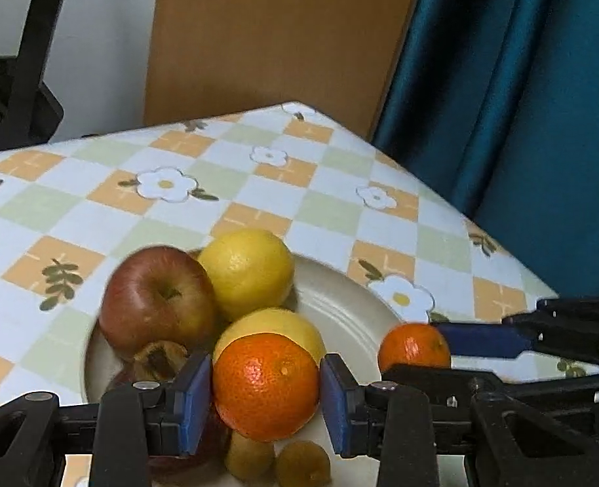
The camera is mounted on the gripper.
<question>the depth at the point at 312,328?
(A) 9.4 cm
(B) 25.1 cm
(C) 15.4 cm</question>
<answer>B</answer>
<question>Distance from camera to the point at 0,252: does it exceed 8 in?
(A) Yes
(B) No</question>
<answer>A</answer>
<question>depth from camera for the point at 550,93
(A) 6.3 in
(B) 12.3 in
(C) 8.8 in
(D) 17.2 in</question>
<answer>D</answer>
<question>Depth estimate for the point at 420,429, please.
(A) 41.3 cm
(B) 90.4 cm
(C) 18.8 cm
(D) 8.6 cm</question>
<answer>D</answer>
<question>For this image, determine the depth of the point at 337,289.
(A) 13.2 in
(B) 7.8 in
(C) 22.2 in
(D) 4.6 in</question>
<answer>A</answer>
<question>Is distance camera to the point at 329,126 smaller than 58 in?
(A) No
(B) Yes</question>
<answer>B</answer>
